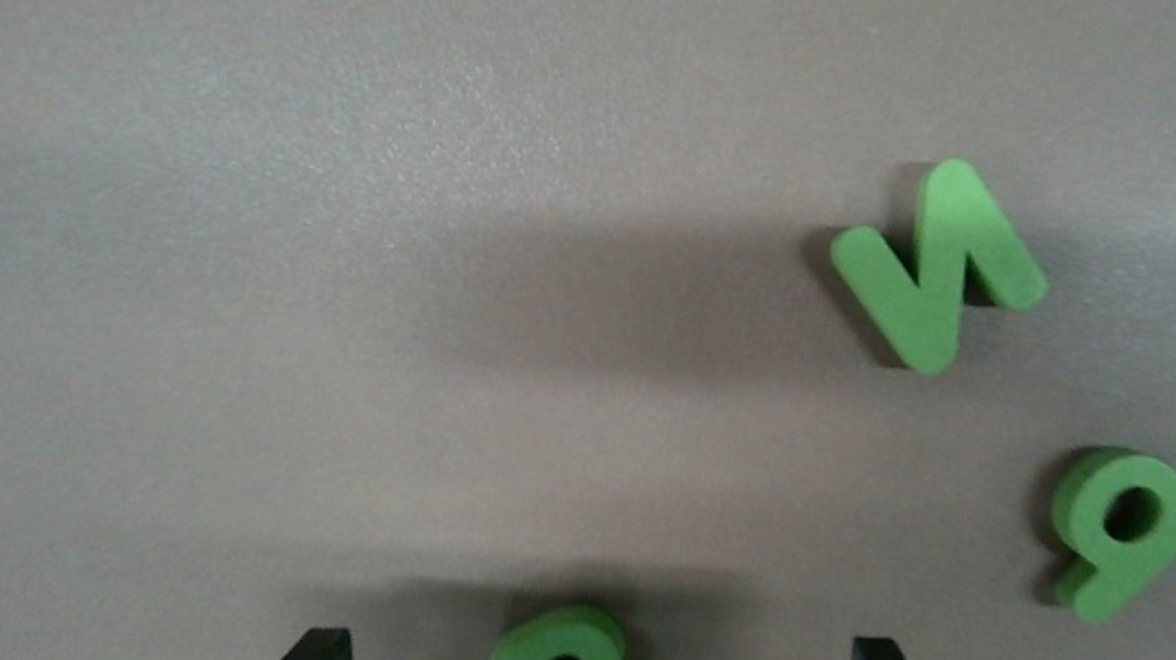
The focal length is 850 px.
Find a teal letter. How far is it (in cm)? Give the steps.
Location: (962, 226)
Edges: (871, 316), (1007, 221)
Size in the image = √((1007 − 871)² + (316 − 221)²) = 166 px
Actual size ≈ 3.0 cm
Depth = focal length × actual size / size in the image = 850 × 3.0 / 166 = 15.4 cm
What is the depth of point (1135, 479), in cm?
16.2
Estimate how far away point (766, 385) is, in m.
0.17
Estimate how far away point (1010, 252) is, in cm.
15.6
